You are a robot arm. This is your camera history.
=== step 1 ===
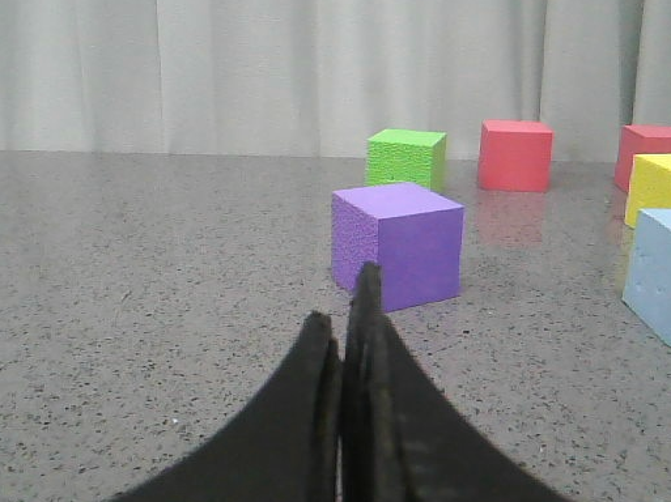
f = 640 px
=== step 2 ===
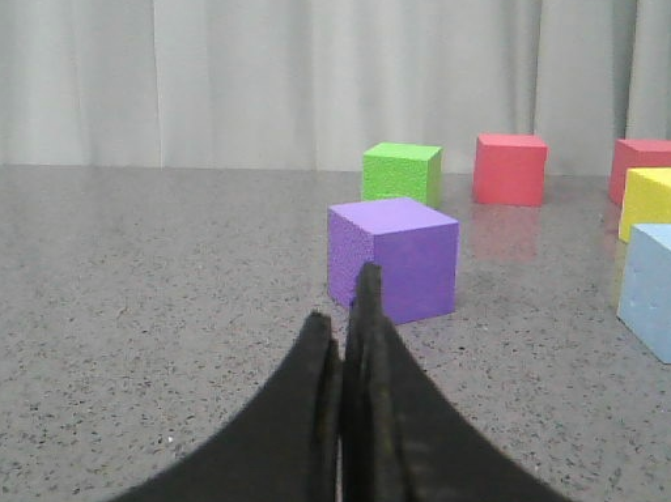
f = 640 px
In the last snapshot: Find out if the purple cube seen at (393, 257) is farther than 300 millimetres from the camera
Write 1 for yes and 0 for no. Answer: 1
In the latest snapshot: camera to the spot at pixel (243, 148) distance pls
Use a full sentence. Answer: The depth of the spot at pixel (243, 148) is 759 millimetres.
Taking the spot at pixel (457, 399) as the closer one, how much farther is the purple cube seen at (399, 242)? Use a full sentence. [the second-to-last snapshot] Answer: The extra depth of the purple cube seen at (399, 242) over the spot at pixel (457, 399) is 68 millimetres.
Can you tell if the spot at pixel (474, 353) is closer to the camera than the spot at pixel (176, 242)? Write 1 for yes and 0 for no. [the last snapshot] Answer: 1
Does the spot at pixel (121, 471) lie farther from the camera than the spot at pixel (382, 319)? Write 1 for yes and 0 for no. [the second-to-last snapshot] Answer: 1
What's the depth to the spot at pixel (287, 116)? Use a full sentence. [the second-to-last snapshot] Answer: The depth at the spot at pixel (287, 116) is 748 millimetres.
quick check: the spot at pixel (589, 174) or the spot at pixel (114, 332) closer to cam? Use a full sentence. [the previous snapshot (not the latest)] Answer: Of the spot at pixel (589, 174) and the spot at pixel (114, 332), the shallower in depth is the spot at pixel (114, 332).
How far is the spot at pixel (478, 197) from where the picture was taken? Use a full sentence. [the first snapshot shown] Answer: The spot at pixel (478, 197) has a depth from the camera of 605 millimetres.
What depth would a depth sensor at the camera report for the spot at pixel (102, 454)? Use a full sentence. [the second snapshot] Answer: The spot at pixel (102, 454) lies at roughly 274 millimetres from the camera.
